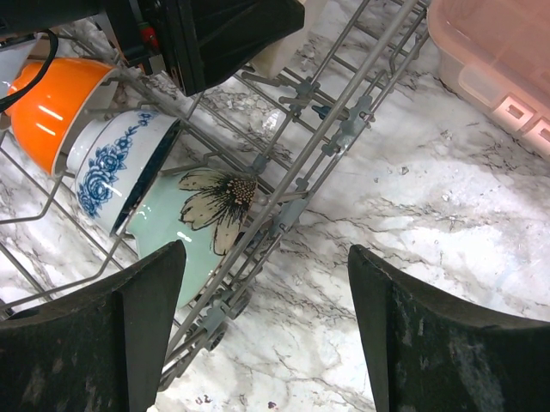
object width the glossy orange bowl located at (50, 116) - 4.9 cm
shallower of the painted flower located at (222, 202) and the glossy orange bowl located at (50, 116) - The painted flower
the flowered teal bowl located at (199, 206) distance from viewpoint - 22.4 cm
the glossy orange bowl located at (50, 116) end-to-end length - 9.8 cm
